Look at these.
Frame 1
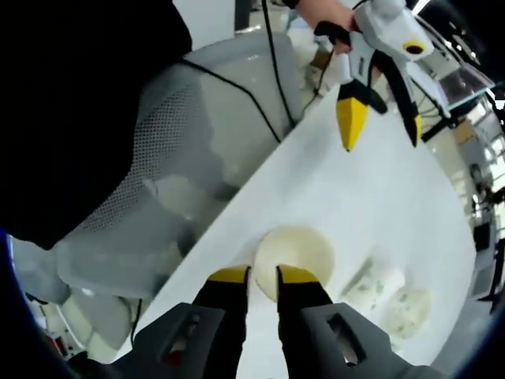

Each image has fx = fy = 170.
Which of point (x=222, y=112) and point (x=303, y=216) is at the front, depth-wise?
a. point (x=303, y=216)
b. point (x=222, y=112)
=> b
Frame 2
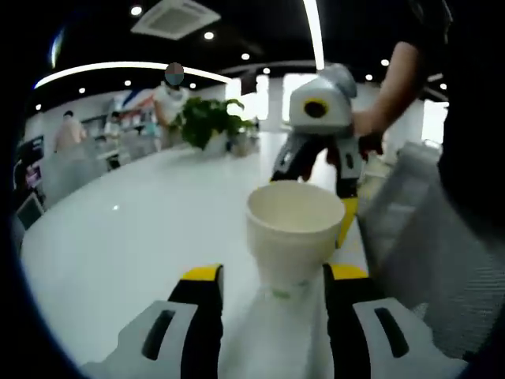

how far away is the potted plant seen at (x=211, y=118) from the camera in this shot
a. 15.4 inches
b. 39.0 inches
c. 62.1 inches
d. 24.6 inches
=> d
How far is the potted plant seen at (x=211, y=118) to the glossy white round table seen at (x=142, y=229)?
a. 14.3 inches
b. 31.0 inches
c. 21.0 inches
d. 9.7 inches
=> c
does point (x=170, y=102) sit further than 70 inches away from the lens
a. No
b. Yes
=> a
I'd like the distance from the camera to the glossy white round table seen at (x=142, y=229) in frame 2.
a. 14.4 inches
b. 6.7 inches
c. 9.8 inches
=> c
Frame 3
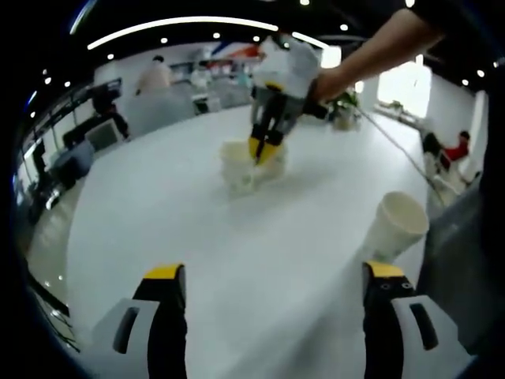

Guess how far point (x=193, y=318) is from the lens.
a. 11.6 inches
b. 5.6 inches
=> b
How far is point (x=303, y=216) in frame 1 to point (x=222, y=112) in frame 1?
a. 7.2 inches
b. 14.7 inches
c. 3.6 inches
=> a
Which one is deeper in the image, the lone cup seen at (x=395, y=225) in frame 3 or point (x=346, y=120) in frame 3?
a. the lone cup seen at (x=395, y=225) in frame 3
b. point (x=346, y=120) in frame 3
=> b
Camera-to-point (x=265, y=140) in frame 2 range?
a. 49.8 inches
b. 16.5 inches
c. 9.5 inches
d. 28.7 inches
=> a
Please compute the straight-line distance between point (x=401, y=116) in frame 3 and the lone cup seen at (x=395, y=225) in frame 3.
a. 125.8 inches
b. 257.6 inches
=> a
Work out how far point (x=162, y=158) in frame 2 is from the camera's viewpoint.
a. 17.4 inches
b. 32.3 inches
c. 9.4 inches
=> b
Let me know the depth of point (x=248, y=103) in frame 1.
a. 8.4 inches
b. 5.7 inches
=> a
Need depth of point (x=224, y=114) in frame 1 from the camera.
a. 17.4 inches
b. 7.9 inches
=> b
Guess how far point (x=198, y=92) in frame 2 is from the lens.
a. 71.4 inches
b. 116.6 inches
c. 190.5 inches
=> c
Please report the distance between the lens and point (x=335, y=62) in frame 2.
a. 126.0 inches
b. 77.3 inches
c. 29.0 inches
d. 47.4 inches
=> a
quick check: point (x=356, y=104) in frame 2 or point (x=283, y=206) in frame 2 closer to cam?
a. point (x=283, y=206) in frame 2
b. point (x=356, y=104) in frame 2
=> a
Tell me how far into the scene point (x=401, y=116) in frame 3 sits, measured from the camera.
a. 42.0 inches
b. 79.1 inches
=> b
